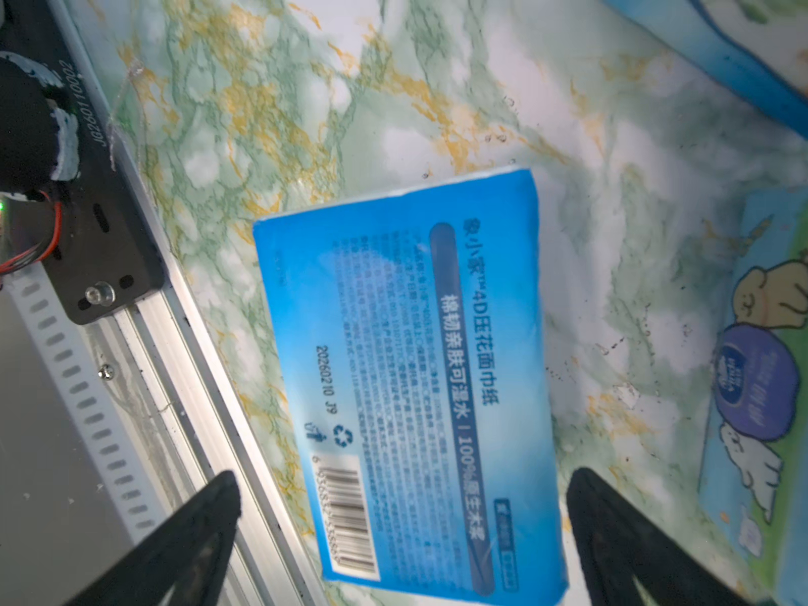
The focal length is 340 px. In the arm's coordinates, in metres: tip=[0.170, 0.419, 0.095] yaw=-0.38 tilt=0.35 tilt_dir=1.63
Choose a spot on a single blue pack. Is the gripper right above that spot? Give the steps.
Single blue pack: at (405, 368)
Spot straight below the gripper: (408, 436)
Error right in the picture ≈ -0.001 m
Error up in the picture ≈ 0.024 m
Picture right, in the arm's axes = (cos(yaw), sin(yaw)) = (cos(-0.38), sin(-0.38)) = (0.929, -0.371)
Picture up, in the arm's axes = (-sin(yaw), cos(yaw)) = (0.371, 0.929)
Move = error right × picture right + error up × picture up = -0.001 × (0.929, -0.371) + 0.024 × (0.371, 0.929) = (0.008, 0.023) m
New position = tip + move = (0.170, 0.419) + (0.008, 0.023) = (0.178, 0.442) m
Length of the move = √(0.008² + 0.023²) = 0.024 m
Lined up (within 0.02 m)? 0.024 ≥ 0.02, so no
